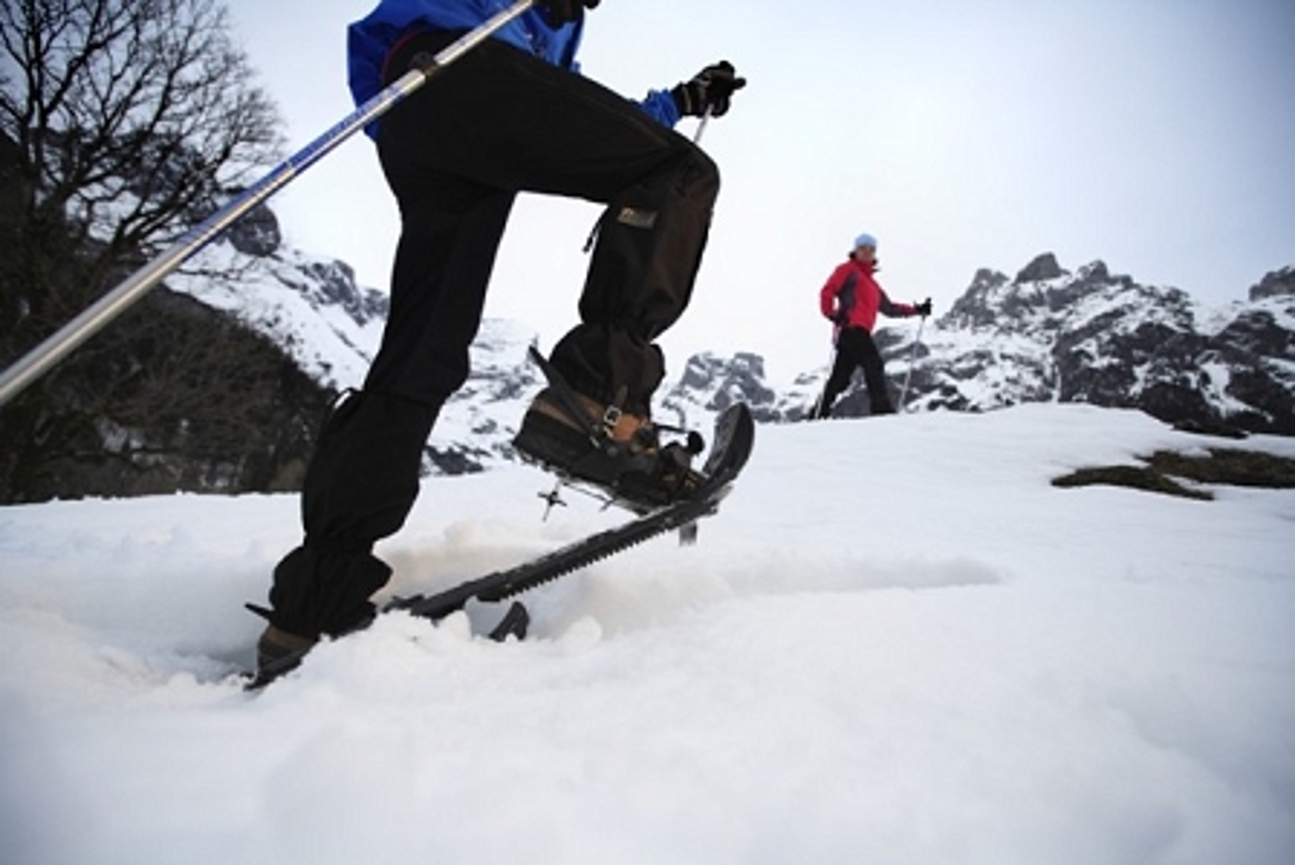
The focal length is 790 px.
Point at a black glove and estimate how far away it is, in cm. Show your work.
Location: (709, 91)
Opposite edges: (677, 105), (744, 79)
Size in pixels = √((744 - 677)² + (105 - 79)²) = 72 px
Real size ≈ 13.2 cm
Distance = focal length × real size / size in pixels = 790 × 13.2 / 72 = 144.8 cm
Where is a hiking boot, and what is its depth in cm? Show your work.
Location: (605, 449)
Opposite edges: (524, 418), (698, 484)
Size in pixels = √((698 - 524)² + (484 - 418)²) = 186 px
Real size ≈ 29.6 cm
Distance = focal length × real size / size in pixels = 790 × 29.6 / 186 = 125.7 cm
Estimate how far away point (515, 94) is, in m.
1.18
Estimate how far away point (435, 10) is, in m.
1.24
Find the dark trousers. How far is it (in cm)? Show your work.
Location: (452, 273)
Opposite edges: (284, 626), (608, 94)
Size in pixels = √((608 - 284)² + (626 - 94)²) = 623 px
Real size ≈ 98.2 cm
Distance = focal length × real size / size in pixels = 790 × 98.2 / 623 = 124.5 cm
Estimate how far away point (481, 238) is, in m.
1.31
